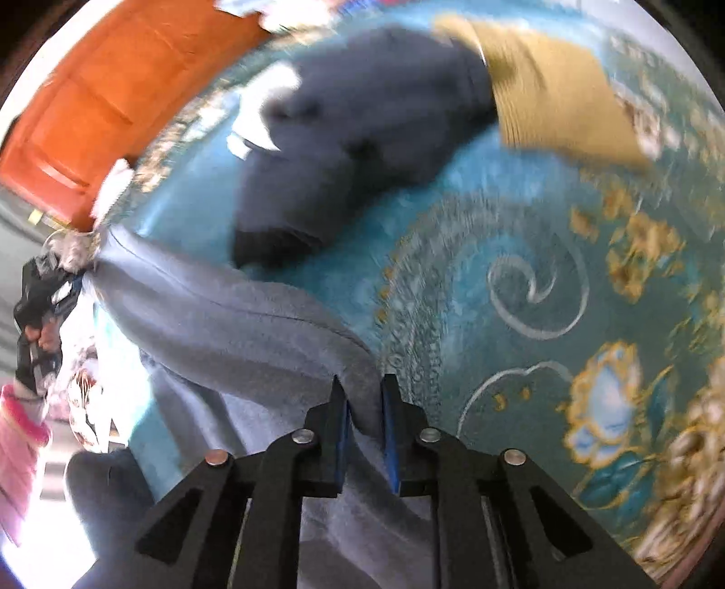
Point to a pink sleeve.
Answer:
[18, 435]

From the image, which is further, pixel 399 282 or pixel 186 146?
pixel 186 146

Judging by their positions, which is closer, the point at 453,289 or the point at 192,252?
the point at 453,289

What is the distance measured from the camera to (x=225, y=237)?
11.45 inches

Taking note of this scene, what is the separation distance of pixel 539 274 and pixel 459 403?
0.104 meters

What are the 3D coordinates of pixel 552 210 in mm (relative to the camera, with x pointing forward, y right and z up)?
(168, 150, 76)

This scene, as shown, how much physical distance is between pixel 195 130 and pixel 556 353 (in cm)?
77.2

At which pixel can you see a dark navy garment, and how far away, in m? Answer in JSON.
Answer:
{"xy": [363, 123], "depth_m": 0.175}

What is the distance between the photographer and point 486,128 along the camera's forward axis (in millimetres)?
201

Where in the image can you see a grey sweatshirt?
(236, 326)

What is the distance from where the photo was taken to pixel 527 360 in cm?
15.0

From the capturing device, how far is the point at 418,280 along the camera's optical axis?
0.632 ft

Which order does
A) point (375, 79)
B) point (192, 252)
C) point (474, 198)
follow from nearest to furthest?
point (375, 79) < point (474, 198) < point (192, 252)

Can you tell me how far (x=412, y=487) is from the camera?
6.3 cm

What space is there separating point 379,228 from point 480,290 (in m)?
0.094

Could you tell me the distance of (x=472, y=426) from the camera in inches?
5.90

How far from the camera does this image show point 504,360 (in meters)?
0.155

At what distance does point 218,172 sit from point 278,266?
10.08 inches

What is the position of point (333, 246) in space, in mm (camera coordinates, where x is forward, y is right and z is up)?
(226, -23, 52)

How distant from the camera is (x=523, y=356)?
0.151 m
